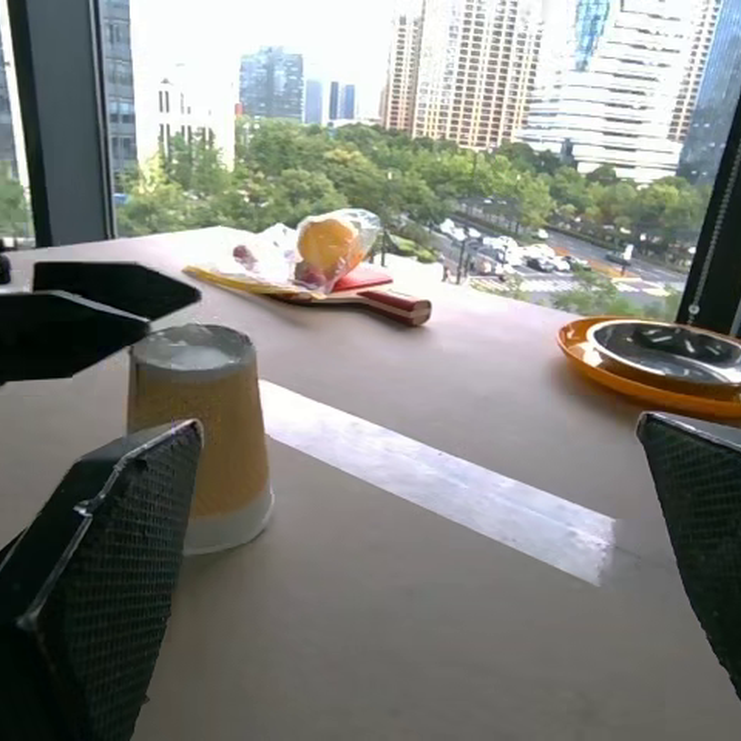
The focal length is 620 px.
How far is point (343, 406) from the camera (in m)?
0.421
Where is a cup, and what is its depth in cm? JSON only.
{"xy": [192, 371], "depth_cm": 25.2}
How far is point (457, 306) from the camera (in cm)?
66.9
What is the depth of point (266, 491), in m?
0.294
